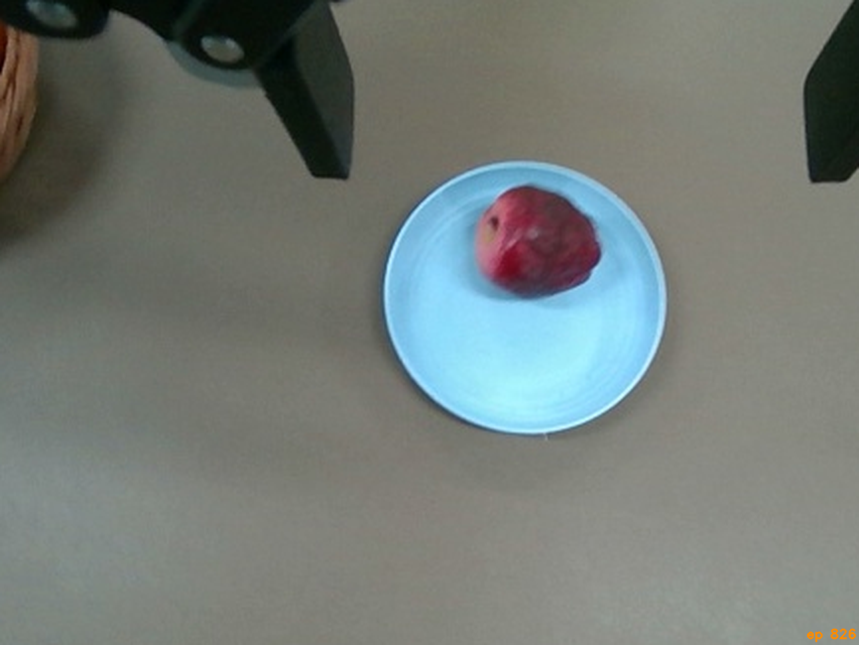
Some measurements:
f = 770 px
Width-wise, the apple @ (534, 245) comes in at 7.8 cm.
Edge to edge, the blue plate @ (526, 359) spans 20.0 cm.
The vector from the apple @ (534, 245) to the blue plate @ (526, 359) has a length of 8.5 cm.
